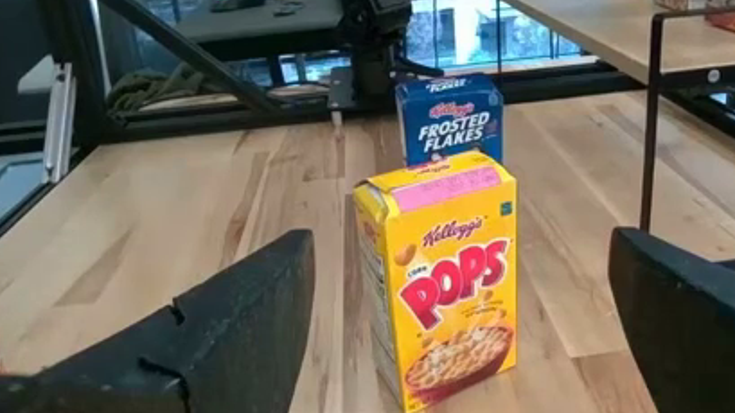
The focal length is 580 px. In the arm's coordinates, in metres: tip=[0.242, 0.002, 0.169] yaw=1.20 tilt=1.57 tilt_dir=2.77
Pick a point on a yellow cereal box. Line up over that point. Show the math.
Yellow cereal box: pixel (435, 207)
Where the gripper would land: below the picture
Gap right in the picture ≈ -0.004 m
Gap up in the picture ≈ 0.149 m
Picture right, in the arm's axes = (cos(yaw), sin(yaw)) = (cos(1.20), sin(1.20)) = (0.362, 0.932)
Picture up, in the arm's axes = (-sin(yaw), cos(yaw)) = (-0.932, 0.362)
Move = gap right × picture right + gap up × picture up = -0.004 × (0.362, 0.932) + 0.149 × (-0.932, 0.362) = (-0.140, 0.050) m
Target = tip + move = (0.242, 0.002) + (-0.140, 0.050) = (0.102, 0.052) m
Length of the move = √((-0.140)² + 0.050²) = 0.149 m
Lined up before the move (within 0.02 m)? 0.149 ≥ 0.02, so no
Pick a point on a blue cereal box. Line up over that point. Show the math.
Blue cereal box: pixel (448, 106)
Where the gripper would land: below the picture
Gap right in the picture ≈ 0.011 m
Gap up in the picture ≈ 0.312 m
Picture right, in the arm's axes = (cos(yaw), sin(yaw)) = (cos(1.20), sin(1.20)) = (0.362, 0.932)
Picture up, in the arm's axes = (-sin(yaw), cos(yaw)) = (-0.932, 0.362)
Move = gap right × picture right + gap up × picture up = 0.011 × (0.362, 0.932) + 0.312 × (-0.932, 0.362) = (-0.287, 0.123) m
Target = tip + move = (0.242, 0.002) + (-0.287, 0.123) = (-0.045, 0.125) m
Length of the move = √((-0.287)² + 0.123²) = 0.312 m
Lined up before the move (within 0.02 m)? 0.312 ≥ 0.02, so no
